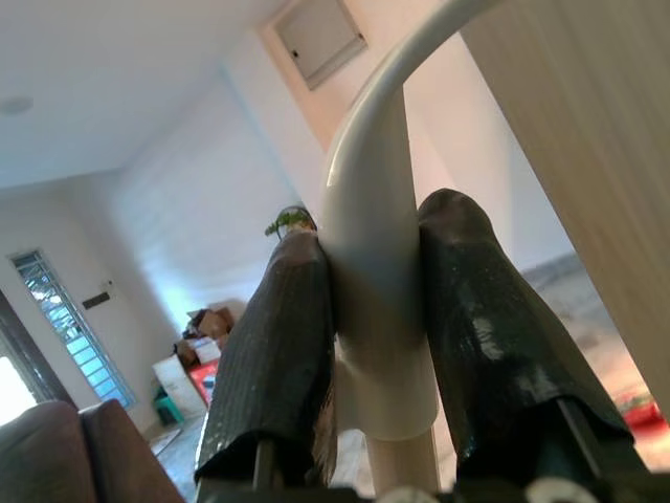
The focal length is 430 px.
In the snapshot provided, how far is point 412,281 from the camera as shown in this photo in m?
0.08

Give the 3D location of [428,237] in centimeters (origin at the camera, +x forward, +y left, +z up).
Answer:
(8.3, -1.8, 0.1)

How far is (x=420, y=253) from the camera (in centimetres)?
8.3

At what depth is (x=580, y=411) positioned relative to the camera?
0.279ft

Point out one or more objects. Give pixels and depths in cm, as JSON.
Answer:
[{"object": "white curved grip", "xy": [372, 178], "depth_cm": 7.5}]

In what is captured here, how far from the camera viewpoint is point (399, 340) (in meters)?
0.09

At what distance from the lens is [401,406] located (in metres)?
0.10

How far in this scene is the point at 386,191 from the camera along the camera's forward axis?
0.08 meters

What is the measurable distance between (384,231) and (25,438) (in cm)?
117.0

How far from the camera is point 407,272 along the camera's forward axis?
0.269ft

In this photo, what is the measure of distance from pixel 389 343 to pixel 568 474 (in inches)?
1.64

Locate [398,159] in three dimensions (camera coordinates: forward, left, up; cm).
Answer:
(7.6, -1.1, 1.5)

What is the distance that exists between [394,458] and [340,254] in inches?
2.18

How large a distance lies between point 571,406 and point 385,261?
1.91 inches

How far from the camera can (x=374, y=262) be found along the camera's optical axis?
8.0cm
